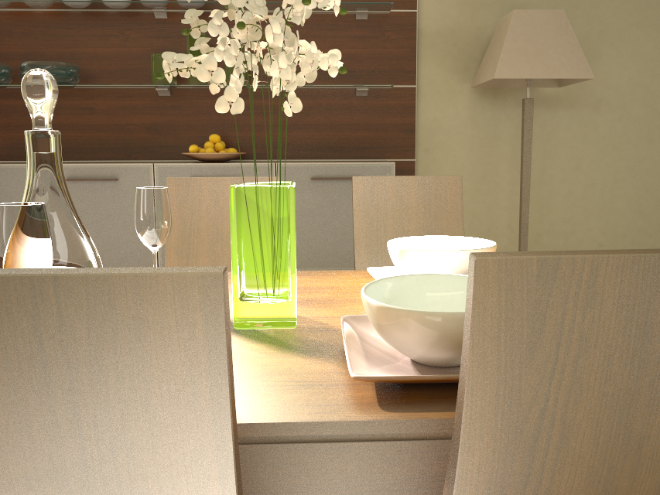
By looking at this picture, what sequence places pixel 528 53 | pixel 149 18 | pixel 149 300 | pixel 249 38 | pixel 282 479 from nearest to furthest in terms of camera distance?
1. pixel 149 300
2. pixel 282 479
3. pixel 249 38
4. pixel 528 53
5. pixel 149 18

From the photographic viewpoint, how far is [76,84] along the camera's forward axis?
11.5 ft

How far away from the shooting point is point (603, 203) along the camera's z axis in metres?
3.97

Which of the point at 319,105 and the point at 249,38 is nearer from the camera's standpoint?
the point at 249,38

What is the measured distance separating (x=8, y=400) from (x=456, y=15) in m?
3.71

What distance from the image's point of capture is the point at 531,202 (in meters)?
3.96

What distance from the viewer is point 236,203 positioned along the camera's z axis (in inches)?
45.8

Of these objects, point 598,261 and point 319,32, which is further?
point 319,32

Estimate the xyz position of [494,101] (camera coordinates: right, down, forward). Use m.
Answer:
(0.93, -0.83, 3.87)

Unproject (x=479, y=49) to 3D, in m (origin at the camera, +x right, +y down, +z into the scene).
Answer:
(0.84, -1.11, 3.83)

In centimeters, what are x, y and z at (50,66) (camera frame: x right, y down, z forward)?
(-140, -90, 347)

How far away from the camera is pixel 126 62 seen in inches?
148

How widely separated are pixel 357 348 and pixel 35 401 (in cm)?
56

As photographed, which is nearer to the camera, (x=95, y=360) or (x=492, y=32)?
(x=95, y=360)

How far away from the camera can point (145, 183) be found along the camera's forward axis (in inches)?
138

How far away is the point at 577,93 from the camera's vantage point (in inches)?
153

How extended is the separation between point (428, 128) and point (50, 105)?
9.98 feet

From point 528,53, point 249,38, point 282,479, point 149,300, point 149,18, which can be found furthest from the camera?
point 149,18

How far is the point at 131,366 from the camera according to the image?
49 centimetres

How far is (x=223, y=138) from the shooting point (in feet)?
12.6

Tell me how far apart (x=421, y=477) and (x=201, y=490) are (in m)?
0.35

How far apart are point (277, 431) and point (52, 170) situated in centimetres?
55

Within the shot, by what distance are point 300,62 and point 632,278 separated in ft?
2.58
